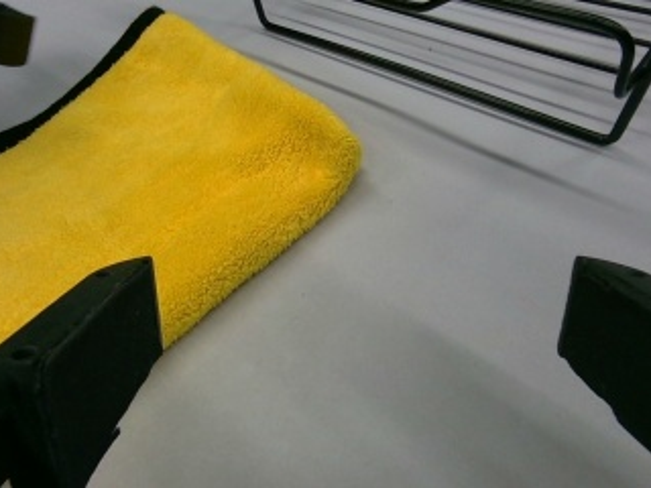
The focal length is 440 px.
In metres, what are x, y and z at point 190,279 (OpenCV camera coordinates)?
(-0.047, 0.012, 0.154)

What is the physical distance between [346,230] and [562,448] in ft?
0.32

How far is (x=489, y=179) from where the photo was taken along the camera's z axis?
174 mm

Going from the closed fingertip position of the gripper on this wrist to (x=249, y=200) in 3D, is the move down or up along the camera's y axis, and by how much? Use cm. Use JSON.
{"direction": "up", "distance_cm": 2.3}

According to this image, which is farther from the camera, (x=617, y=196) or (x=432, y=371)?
(x=617, y=196)

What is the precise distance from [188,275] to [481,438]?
0.348ft

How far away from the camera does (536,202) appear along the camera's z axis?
16.4cm

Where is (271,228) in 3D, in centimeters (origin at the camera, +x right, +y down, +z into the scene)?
(-2.0, -0.6, 16.4)

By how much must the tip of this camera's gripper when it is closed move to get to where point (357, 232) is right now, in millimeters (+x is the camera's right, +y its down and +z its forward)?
(5, -11, 57)

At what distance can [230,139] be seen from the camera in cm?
18.7

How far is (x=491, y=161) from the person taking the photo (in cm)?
17.9

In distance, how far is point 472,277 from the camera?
0.496 feet

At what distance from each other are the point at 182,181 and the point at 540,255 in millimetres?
139

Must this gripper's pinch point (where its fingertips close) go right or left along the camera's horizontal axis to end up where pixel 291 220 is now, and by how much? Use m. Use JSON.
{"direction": "left", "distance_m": 0.020}

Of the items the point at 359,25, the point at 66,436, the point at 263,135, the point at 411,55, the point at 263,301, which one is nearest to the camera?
the point at 66,436

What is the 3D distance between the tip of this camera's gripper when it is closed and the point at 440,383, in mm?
50

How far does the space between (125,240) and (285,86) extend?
0.299ft

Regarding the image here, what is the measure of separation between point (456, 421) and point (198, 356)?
0.09 metres

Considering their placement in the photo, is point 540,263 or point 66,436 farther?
point 540,263

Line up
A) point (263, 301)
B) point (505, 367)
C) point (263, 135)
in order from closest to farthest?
point (505, 367) → point (263, 301) → point (263, 135)

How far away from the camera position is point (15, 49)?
0.18 metres

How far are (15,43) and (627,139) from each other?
0.25m

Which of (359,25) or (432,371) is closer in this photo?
(432,371)

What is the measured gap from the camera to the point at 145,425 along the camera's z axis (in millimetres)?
140

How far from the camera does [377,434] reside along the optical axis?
0.420 ft

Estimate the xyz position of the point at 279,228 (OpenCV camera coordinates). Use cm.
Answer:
(-1.7, -0.6, 16.5)

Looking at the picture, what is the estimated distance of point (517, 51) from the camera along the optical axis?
21.4 centimetres
